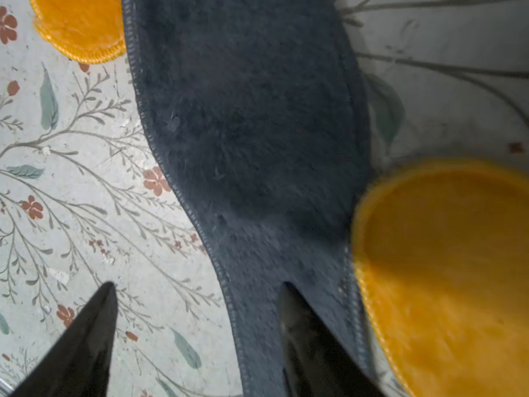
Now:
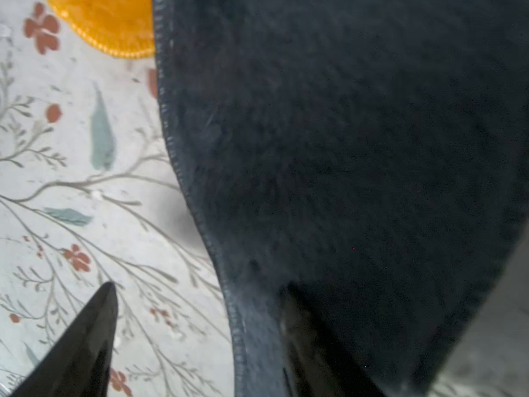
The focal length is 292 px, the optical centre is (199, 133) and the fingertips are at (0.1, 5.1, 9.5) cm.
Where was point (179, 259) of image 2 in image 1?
[107, 194]
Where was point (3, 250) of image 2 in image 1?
out of view
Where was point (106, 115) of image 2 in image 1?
[51, 86]
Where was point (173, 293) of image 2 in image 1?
[105, 223]
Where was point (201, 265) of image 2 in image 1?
[122, 196]
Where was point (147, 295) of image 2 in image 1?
[86, 230]
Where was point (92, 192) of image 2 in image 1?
[43, 148]
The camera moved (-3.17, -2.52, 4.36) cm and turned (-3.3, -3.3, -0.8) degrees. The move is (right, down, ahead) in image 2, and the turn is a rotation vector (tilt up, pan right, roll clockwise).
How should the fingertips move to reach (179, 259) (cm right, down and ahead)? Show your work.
In image 1: (107, 194)
Lens distortion: small
Without the rotation = (107, 194) rotated by (3.3, 3.3, 0.8) degrees = (125, 175)
Shift in y = 175 - 259 = -84 px
Pixels from centre = 175 - 133 = 42 px
Depth = (focal length · move down - pixels from centre · move ahead) / shift = (292 · (-2.52) - 42 · 4.36) / (-84) = (-735.84 - 183.12) / (-84) = -918.96 / (-84) = 10.9 cm
Right of the camera ≈ -0.8 cm
Down from the camera ≈ 4.4 cm
Offset = (right, down, depth) - fingertips = (-0.8, 4.4, 10.9) - (0.1, 5.1, 9.5) = (-0.9, -0.7, 1.4) cm
Between the fingers? no
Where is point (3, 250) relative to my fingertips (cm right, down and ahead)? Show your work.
In image 1: out of view, so can't triangulate
Depth ≈ 16.3 cm
Right of the camera ≈ -10.9 cm
Down from the camera ≈ 6.1 cm
Offset = (right, down, depth) - fingertips = (-10.9, 6.1, 16.3) - (0.1, 5.1, 9.5) = (-11.0, 1.0, 6.8) cm
Between the fingers? no
